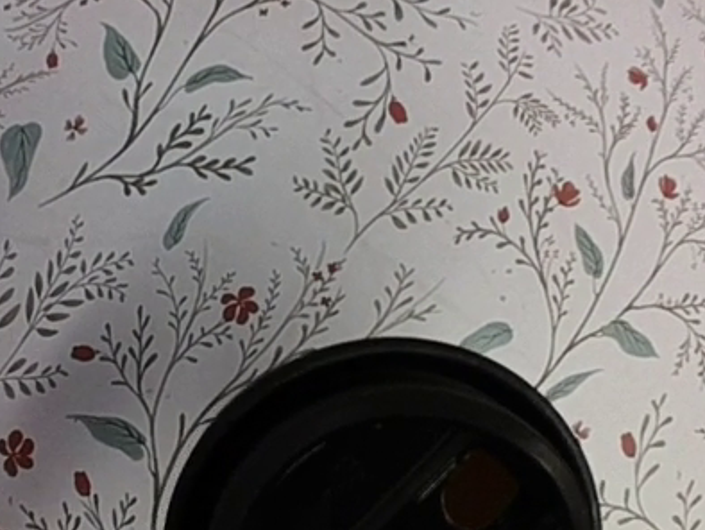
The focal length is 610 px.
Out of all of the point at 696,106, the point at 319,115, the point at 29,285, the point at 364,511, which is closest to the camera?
the point at 364,511

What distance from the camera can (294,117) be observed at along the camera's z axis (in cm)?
24.2

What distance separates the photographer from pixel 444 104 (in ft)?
0.825

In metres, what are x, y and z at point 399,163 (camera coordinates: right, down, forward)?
(0.019, -0.041, 0.243)

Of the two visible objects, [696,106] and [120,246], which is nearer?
[120,246]

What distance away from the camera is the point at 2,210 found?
21.9cm

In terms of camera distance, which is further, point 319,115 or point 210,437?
point 319,115

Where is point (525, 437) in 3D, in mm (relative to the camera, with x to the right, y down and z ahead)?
(30, 30, 100)

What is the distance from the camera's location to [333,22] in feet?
0.835

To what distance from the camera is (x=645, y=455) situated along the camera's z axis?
0.229 meters

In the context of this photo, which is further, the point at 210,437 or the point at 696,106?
the point at 696,106

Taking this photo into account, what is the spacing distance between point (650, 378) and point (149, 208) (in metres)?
0.218

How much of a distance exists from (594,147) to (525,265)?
0.068 m

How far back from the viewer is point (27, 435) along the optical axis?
20.2 cm

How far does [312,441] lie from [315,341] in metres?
0.124

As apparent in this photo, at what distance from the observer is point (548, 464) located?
3.92 inches

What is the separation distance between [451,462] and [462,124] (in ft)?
0.587

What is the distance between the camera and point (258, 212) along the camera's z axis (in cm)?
23.1

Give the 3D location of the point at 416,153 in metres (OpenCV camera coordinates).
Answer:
(0.026, -0.045, 0.245)

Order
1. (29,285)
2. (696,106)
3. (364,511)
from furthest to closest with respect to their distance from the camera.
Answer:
(696,106) > (29,285) > (364,511)

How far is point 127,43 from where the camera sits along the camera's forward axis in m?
0.241

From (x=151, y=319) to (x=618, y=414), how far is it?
0.623 ft

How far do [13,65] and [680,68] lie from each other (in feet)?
1.064
